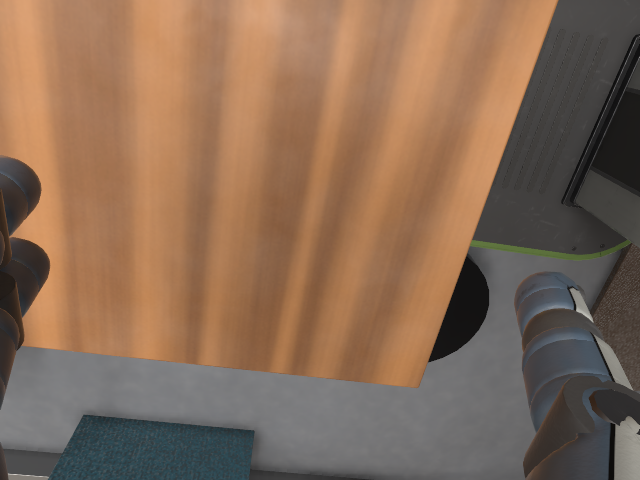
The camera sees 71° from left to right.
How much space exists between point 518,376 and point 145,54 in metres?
1.34

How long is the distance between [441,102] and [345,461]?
1.43 m

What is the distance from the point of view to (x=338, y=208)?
0.27 m

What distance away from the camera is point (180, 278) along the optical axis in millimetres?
283

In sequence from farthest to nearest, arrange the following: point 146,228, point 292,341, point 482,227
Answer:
point 482,227, point 292,341, point 146,228

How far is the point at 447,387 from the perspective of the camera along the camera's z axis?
130.1 cm

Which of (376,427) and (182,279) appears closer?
(182,279)

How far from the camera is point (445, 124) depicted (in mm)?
244

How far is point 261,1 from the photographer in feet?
0.70

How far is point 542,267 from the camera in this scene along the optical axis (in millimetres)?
1124

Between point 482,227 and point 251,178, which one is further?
point 482,227

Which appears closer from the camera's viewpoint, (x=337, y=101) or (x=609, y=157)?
(x=337, y=101)

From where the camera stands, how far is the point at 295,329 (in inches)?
11.98

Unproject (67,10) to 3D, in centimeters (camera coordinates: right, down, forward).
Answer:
(-12.1, -11.0, 21.4)

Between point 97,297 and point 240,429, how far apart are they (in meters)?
1.20

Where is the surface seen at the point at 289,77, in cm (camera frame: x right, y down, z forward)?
(-1.6, -8.4, 23.1)

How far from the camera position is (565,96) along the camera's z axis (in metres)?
0.68

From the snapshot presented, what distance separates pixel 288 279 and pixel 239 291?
0.108ft

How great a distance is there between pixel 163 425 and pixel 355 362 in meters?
1.20

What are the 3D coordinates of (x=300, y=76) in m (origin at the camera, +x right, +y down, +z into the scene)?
(-0.010, -0.084, 0.231)

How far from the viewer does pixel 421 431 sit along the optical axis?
138.2cm

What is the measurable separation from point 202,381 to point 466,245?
114.3 cm

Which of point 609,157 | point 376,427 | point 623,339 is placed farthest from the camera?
point 376,427
